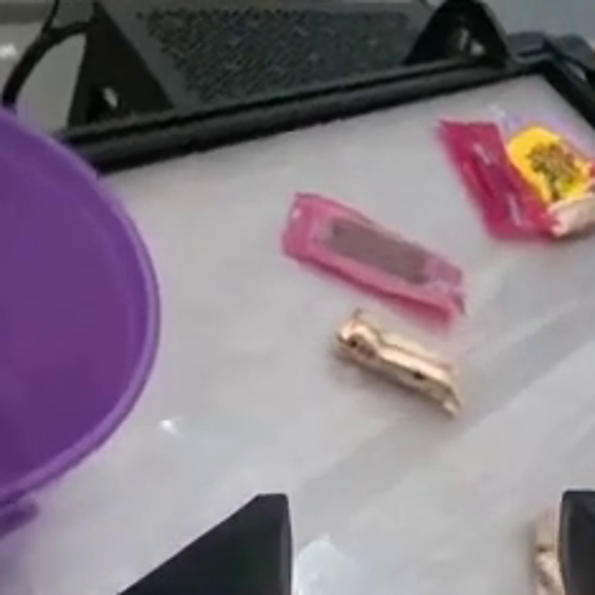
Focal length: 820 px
The object referred to as the pink packet located at column 335, row 239 is roughly 11.1 centimetres long.
The distance from the camera to the pink packet located at column 335, row 239 is 46.7 centimetres.
